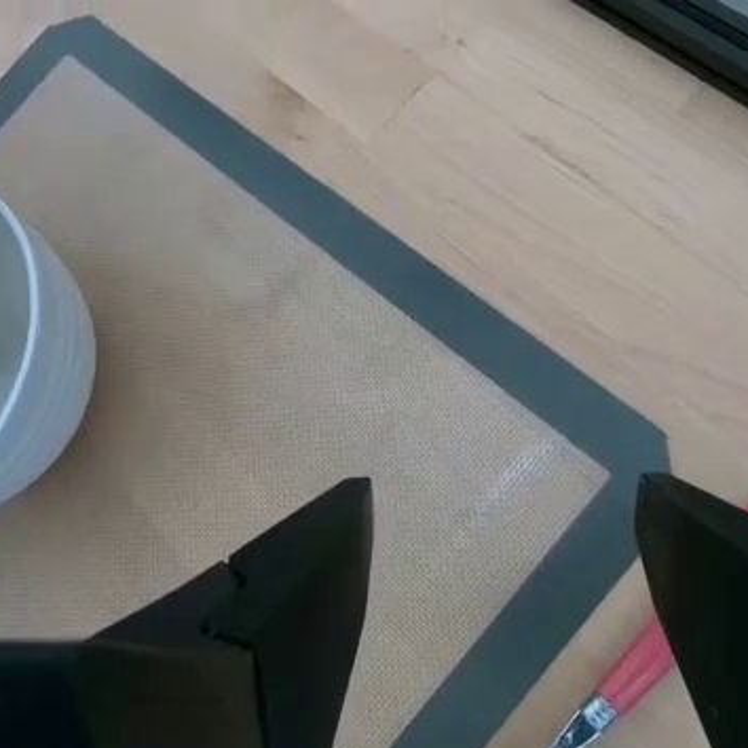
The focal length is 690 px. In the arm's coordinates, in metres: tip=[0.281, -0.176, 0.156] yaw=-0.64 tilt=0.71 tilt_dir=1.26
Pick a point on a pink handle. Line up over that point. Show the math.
Pink handle: at (637, 672)
Going straight down, the gripper lands at: (576, 556)
Error right in the image ≈ 0.019 m
Error up in the image ≈ -0.039 m
Image right, in the arm's axes = (cos(yaw), sin(yaw)) = (cos(-0.64), sin(-0.64)) = (0.802, -0.597)
Image up, in the arm's axes = (-sin(yaw), cos(yaw)) = (0.597, 0.802)
Move = error right * image right + error up * image up = 0.019 * (0.802, -0.597) + (-0.039) * (0.597, 0.802) = (-0.008, -0.043) m
Goal = tip + move = (0.281, -0.176) + (-0.008, -0.043) = (0.273, -0.219) m
Length of the move = sqrt((-0.008)^2 + (-0.043)^2) = 0.044 m
Lined up to begin with (within 0.02 m)? 0.044 >= 0.02, so no
